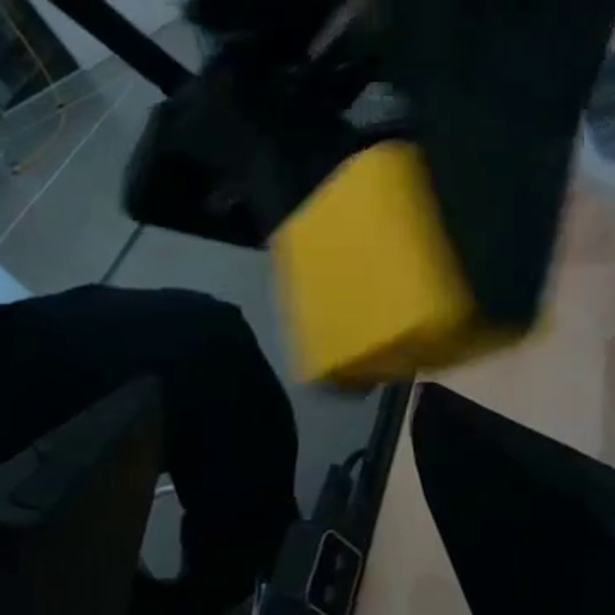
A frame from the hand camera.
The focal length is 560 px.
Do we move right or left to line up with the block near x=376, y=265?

right

